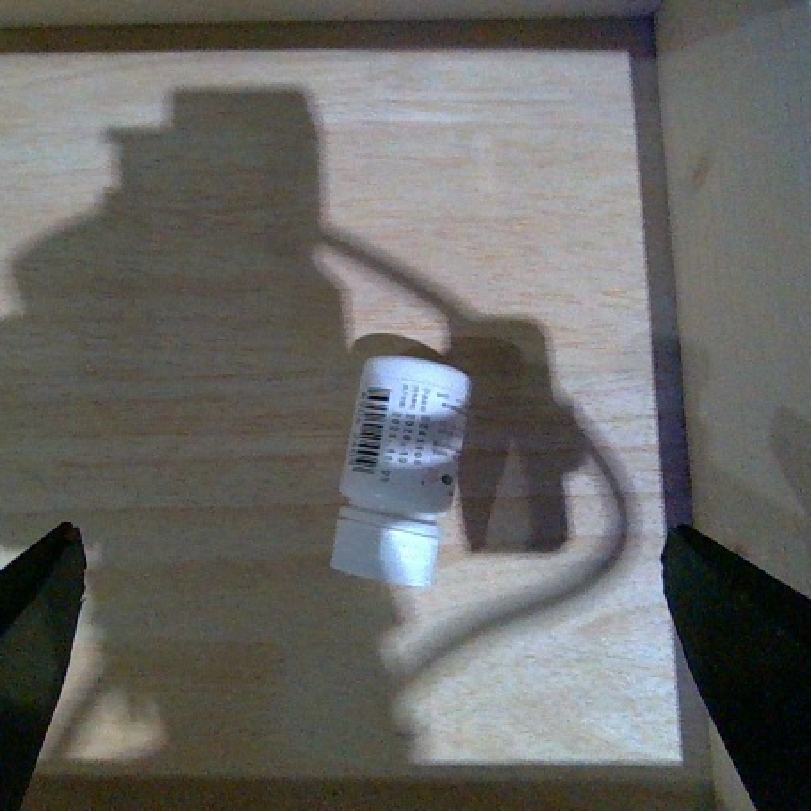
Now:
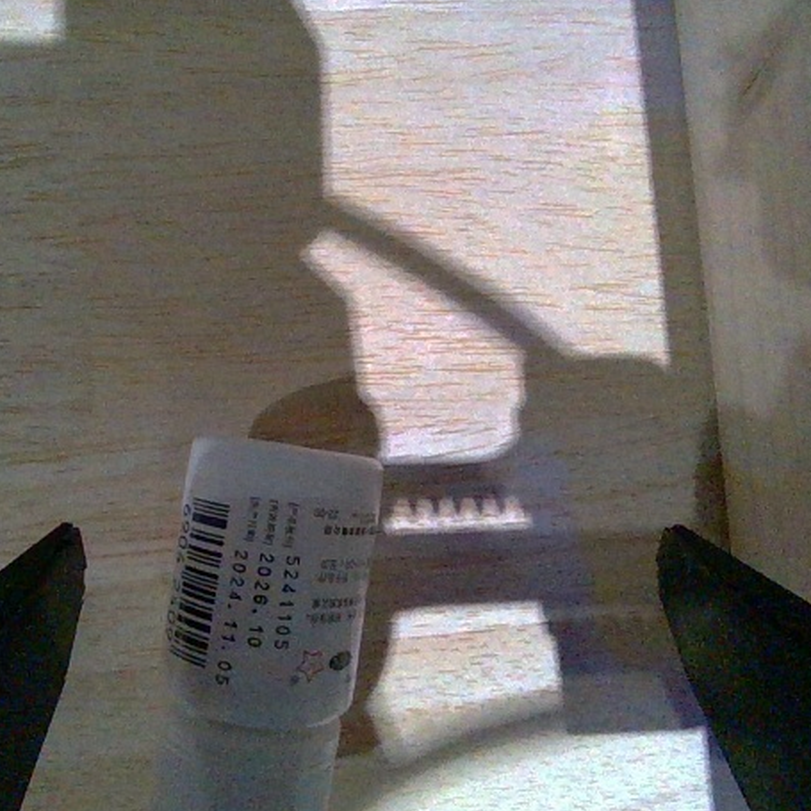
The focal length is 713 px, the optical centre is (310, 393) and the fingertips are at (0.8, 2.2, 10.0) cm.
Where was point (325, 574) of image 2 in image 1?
[441, 429]
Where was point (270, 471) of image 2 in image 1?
[413, 371]
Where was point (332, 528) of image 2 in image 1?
[446, 404]
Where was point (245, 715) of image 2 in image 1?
[396, 499]
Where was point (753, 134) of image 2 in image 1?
[698, 205]
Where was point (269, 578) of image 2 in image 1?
[411, 427]
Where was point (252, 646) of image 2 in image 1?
[401, 462]
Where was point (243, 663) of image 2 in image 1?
[396, 471]
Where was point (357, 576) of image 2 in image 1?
[457, 435]
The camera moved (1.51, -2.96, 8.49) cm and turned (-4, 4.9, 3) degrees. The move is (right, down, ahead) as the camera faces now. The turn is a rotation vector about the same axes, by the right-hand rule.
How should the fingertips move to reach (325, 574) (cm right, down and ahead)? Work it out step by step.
In image 1: (441, 429)
Lens distortion: small
Corrected for the turn = (441, 429) rotated by (4, -4.9, -3) degrees = (379, 374)
Shift in y = 374 - 574 = -200 px
Pixels from centre = 374 - 393 = -19 px
Depth = (focal length × move down - pixels from centre × move ahead) / shift = (713 × (-2.96) - (-19) × 8.49) / (-200) = (-2110.48 - (-161.31)) / (-200) = -1949.17 / (-200) = 9.7 cm
Right of the camera = (x - centre x) × depth / focal length = (325 - 310) × 9.7 / 713 = 0.2 cm
Down from the camera = (y - centre y) × depth / focal length = (574 - 393) × 9.7 / 713 = 2.5 cm
From the fingertips = (right, down, depth) - fingertips = (0.2, 2.5, 9.7) - (0.8, 2.2, 10.0) = (-0.6, 0.3, -0.3) cm
Would the fingertips close on that exact spot? yes
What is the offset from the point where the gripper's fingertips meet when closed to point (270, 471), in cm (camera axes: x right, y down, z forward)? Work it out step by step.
In image 1: (413, 371)
Lens distortion: small
Corrected for the turn = (413, 371) rotated by (4, -4.9, -3) degrees = (349, 318)
Shift in y = 318 - 471 = -153 px
Pixels from centre = 318 - 393 = -75 px
Depth = (focal length × move down - pixels from centre × move ahead) / shift = (713 × (-2.96) - (-75) × 8.49) / (-153) = (-2110.48 - (-636.75)) / (-153) = -1473.73 / (-153) = 9.6 cm
Right of the camera = (x - centre x) × depth / focal length = (270 - 310) × 9.6 / 713 = -0.5 cm
Down from the camera = (y - centre y) × depth / focal length = (471 - 393) × 9.6 / 713 = 1.1 cm
From the fingertips = (right, down, depth) - fingertips = (-0.5, 1.1, 9.6) - (0.8, 2.2, 10.0) = (-1.3, -1.1, -0.4) cm
Would the fingertips close on that exact spot? maybe
